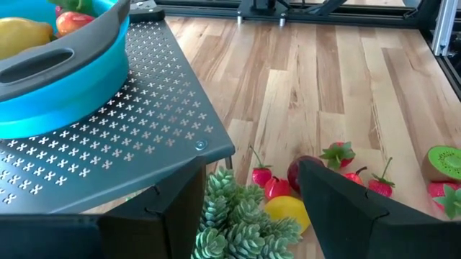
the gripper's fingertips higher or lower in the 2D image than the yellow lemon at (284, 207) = higher
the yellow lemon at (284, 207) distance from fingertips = 16 cm
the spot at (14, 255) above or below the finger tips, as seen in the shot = below
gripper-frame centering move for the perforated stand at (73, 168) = 13 cm to the left, then 3 cm down
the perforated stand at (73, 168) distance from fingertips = 15 cm
